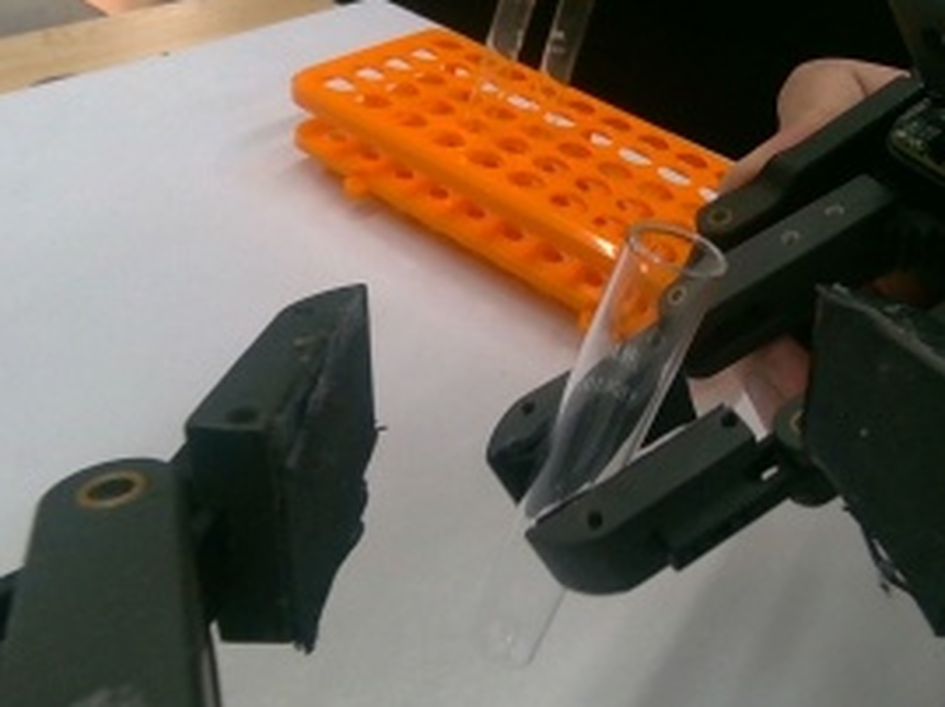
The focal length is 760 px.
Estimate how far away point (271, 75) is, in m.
0.47
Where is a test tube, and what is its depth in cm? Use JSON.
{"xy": [659, 323], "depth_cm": 11.7}
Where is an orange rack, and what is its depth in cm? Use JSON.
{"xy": [505, 162], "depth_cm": 34.6}
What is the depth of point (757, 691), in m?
0.23
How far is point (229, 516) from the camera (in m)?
0.07
